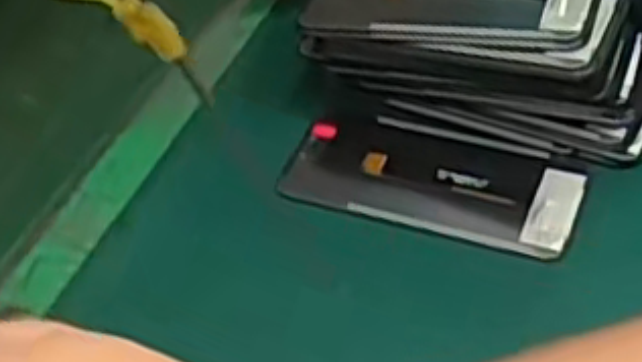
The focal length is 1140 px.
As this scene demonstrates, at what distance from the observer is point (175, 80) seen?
69.8cm

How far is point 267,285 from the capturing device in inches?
23.05

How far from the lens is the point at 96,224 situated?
605 millimetres

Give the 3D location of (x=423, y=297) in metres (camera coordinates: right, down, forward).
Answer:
(0.052, 0.059, 0.576)

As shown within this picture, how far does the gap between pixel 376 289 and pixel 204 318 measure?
9.1cm

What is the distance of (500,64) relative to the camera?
58.8 cm

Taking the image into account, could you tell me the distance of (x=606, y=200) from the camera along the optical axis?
58.8 cm

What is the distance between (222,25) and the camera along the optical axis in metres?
0.722

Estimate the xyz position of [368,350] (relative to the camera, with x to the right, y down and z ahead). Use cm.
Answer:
(2.5, 8.7, 58.6)

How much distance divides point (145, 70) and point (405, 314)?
250mm

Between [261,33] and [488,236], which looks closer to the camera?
[488,236]

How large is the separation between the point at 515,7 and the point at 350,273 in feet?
0.538

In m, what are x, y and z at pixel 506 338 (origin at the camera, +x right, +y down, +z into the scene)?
(0.094, 0.080, 0.578)

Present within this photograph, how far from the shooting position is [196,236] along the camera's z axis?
588mm

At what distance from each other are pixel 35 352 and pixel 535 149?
379mm

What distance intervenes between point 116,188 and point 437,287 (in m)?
0.183

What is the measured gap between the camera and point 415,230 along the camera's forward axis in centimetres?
58.0

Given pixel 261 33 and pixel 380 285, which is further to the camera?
pixel 261 33

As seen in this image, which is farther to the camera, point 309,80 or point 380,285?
point 309,80

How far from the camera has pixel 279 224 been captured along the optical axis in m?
0.594

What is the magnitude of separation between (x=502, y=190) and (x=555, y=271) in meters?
0.055
